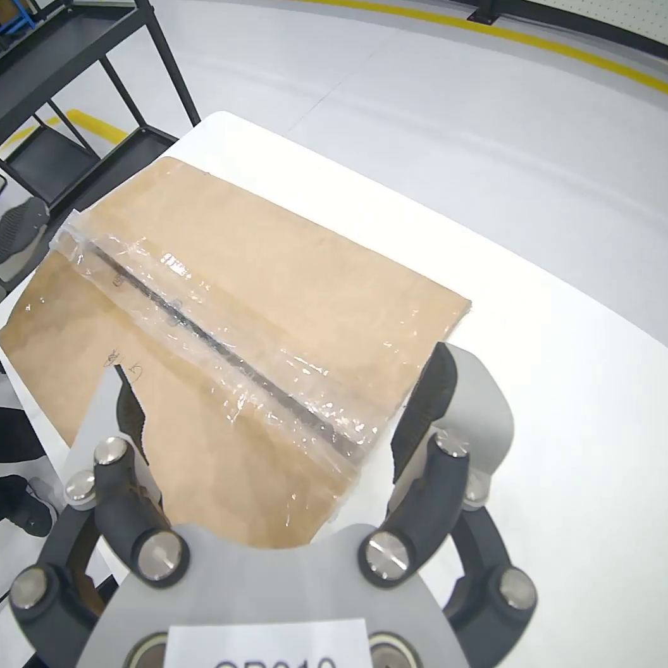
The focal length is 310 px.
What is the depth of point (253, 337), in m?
0.204
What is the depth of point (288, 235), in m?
0.238
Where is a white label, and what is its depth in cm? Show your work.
Location: (338, 643)
Opposite edges: (167, 643), (368, 643)
Apparent span = 368 - 167 = 201 px
True span ≈ 3.5 cm
Depth = focal length * true span / apparent span = 310 * 3.5 / 201 = 5.4 cm
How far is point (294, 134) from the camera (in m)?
1.352
